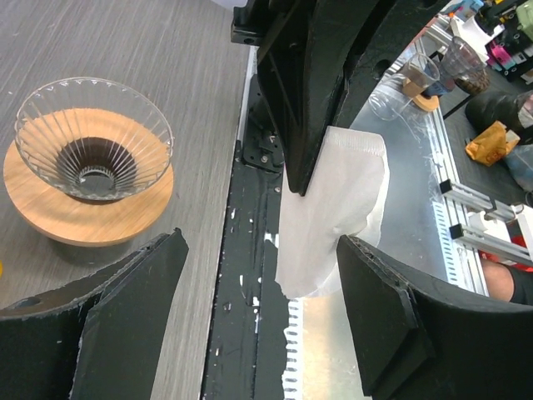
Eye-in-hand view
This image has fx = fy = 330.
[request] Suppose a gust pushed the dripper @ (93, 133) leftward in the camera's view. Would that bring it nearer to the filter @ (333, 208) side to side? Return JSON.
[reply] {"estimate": "no"}
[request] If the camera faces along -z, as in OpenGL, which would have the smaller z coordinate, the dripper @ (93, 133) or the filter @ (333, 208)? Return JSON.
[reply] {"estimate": "the dripper"}
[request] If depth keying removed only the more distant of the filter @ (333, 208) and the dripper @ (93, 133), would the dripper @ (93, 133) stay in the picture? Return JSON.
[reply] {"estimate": "no"}
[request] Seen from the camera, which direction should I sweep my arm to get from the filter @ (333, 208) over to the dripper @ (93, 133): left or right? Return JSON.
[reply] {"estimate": "left"}
